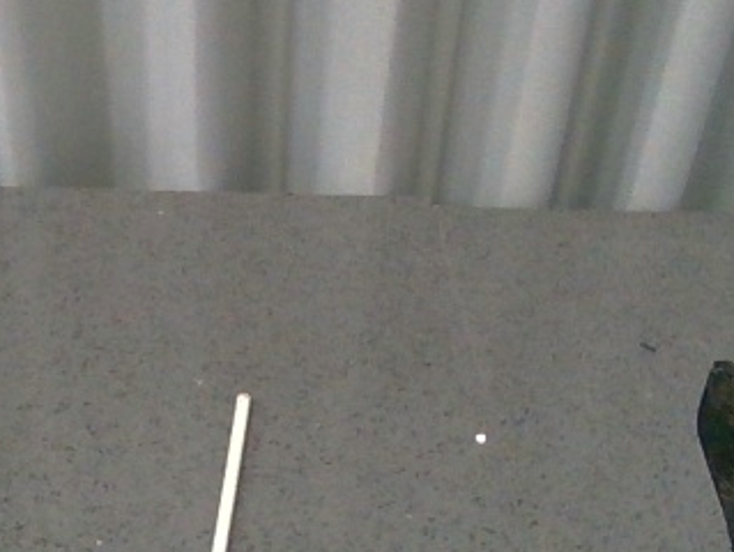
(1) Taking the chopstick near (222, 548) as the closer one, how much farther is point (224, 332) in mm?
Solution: My estimate is 124 millimeters.
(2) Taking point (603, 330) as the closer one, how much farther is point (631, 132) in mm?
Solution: My estimate is 119 millimeters.
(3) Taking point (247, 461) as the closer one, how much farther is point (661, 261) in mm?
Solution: My estimate is 186 millimeters.
